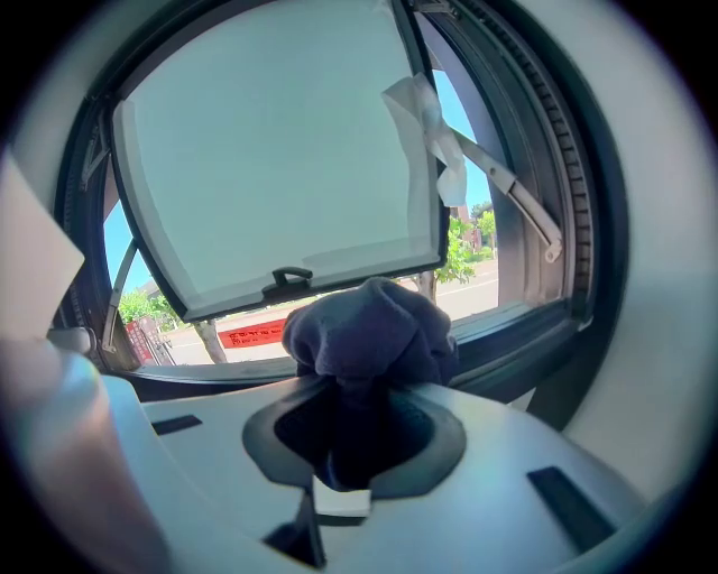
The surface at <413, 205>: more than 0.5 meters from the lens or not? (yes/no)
No
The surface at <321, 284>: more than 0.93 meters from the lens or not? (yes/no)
No
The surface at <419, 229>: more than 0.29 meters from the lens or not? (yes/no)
Yes
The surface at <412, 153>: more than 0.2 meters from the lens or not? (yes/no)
Yes
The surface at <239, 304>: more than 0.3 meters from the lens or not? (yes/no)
Yes
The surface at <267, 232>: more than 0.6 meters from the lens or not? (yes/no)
No
